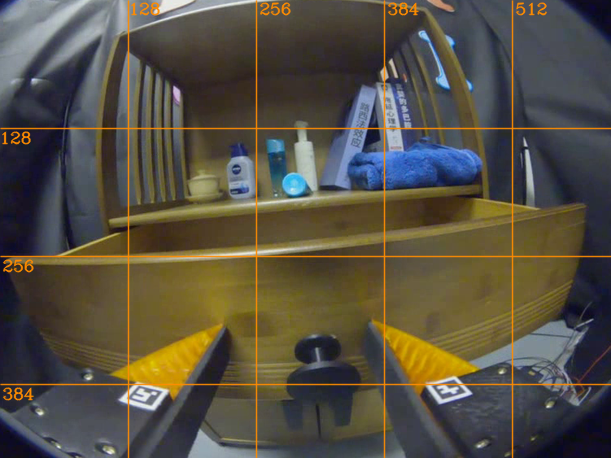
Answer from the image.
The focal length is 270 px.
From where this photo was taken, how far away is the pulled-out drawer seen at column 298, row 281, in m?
0.143 m.
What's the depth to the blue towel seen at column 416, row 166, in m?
It's about 0.309 m away.
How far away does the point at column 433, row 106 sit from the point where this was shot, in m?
Approximately 0.395 m.
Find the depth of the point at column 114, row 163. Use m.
It's roughly 0.313 m from the lens.
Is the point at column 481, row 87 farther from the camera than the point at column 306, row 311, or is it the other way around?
The point at column 481, row 87 is the more distant one.
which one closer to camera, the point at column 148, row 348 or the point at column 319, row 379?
The point at column 319, row 379 is in front.
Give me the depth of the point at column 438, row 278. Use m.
Approximately 0.150 m.
